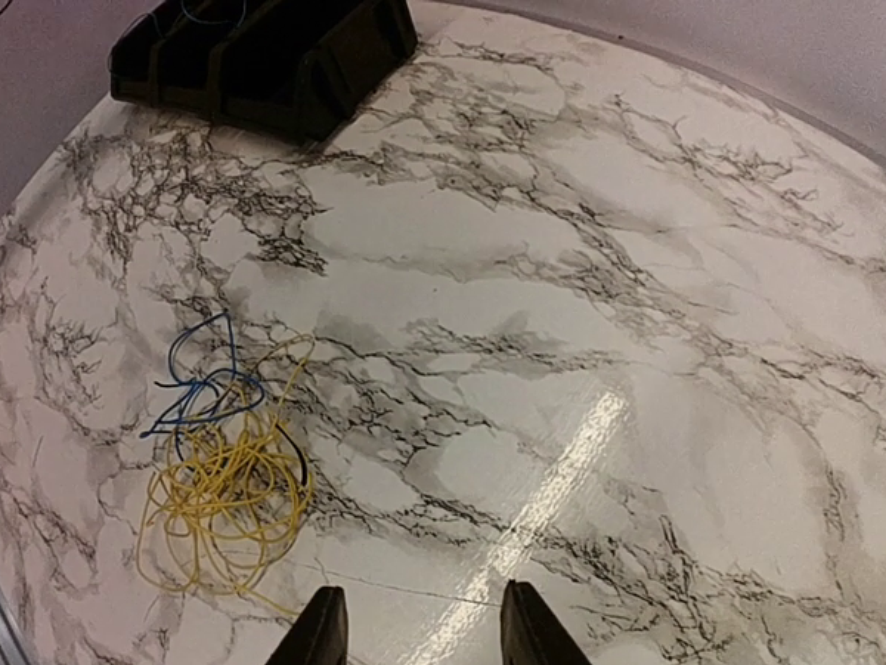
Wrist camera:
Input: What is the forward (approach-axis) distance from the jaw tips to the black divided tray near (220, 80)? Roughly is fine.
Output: The along-axis distance from the fingertips to the black divided tray near (220, 80) works out to 15 inches.
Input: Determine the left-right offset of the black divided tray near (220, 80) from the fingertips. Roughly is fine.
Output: Measured sideways from the fingers, the position of the black divided tray near (220, 80) is 7 inches to the left.
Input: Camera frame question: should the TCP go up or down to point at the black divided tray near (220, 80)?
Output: To be aimed dead at the black divided tray near (220, 80), I should move in my camera view up.
